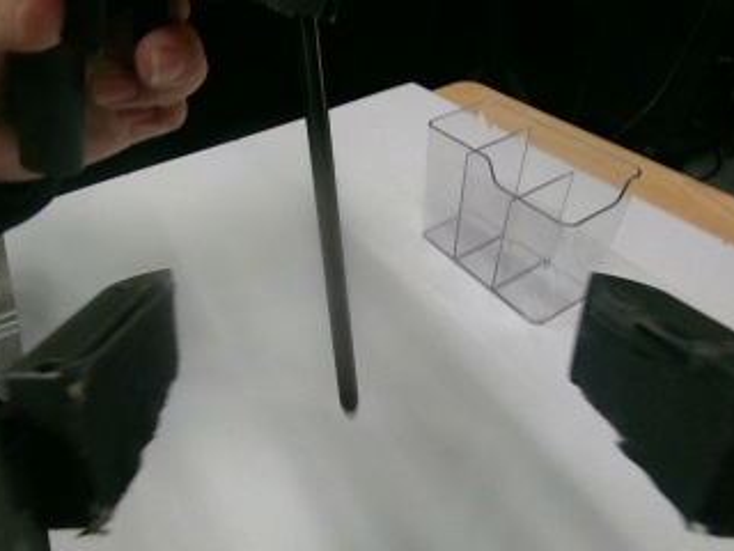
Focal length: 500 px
**camera to the spot at (629, 219) distance pls
(1) 85.4 centimetres
(2) 43.6 centimetres
(3) 11.3 centimetres
(4) 22.2 centimetres**
(2)

**Estimate the true distance between the spot at (629, 219) and the spot at (342, 494).
(1) 149.4 centimetres
(2) 90.4 centimetres
(3) 33.1 centimetres
(4) 54.7 centimetres**
(3)

**Can you tell how far the spot at (92, 115) is from the camera?
(1) 19.8 centimetres
(2) 109.2 centimetres
(3) 35.0 centimetres
(4) 61.9 centimetres**
(1)

**What's the extra depth of the spot at (627, 221) beyond the spot at (558, 173)?
(1) 1.8 centimetres
(2) 0.8 centimetres
(3) 3.8 centimetres
(4) 8.2 centimetres**
(4)

**Estimate the true distance between the spot at (469, 407) and the spot at (627, 221).
(1) 13.2 centimetres
(2) 23.6 centimetres**
(2)

**Determine whether the spot at (684, 35) is positioned farther from the camera than the spot at (342, 494).
(1) Yes
(2) No**
(1)

